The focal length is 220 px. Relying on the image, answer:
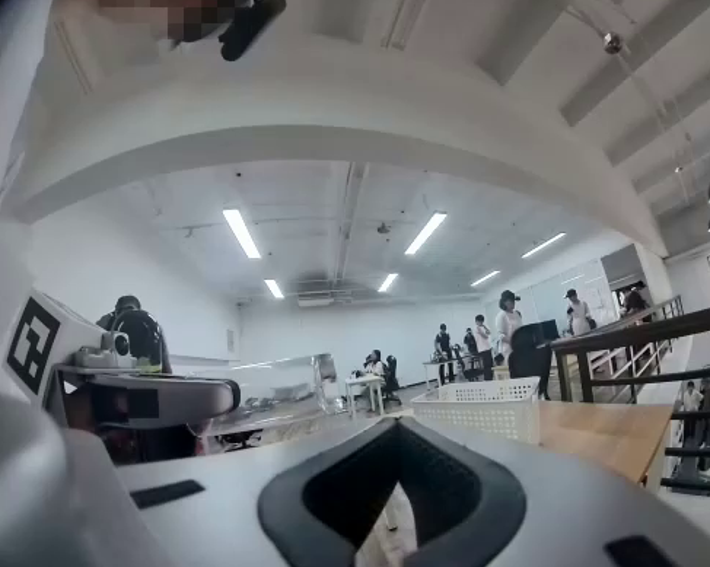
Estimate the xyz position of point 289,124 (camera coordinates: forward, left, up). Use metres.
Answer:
(0.951, 0.331, 0.748)

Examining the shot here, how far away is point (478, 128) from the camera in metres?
1.205

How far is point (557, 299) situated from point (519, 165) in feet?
15.622

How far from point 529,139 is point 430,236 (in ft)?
11.149

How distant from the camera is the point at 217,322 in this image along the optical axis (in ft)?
16.614

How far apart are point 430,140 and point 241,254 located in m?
4.283

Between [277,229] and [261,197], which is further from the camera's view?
[277,229]

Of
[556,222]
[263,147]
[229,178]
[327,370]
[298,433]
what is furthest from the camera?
[556,222]

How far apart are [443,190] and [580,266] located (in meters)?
3.694

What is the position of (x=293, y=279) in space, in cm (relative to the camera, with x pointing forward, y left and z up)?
(583.4, 160.4, 12.7)

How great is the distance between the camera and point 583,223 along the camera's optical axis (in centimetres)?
332.2

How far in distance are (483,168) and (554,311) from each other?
16.458ft

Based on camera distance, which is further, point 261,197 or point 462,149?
point 261,197

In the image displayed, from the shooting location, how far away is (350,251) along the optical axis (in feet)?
16.447

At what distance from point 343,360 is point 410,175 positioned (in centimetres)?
485.6

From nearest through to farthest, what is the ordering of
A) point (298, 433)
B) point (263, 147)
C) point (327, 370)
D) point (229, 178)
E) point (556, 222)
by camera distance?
point (327, 370), point (263, 147), point (229, 178), point (298, 433), point (556, 222)

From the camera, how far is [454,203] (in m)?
3.699

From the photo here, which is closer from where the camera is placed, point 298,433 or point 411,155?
point 411,155

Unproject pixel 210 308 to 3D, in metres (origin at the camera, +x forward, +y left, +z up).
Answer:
(4.872, 3.397, -0.501)

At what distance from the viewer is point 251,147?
1037mm

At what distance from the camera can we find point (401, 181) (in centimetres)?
320.4

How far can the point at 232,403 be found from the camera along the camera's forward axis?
143 millimetres

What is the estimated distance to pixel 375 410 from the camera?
4.055m
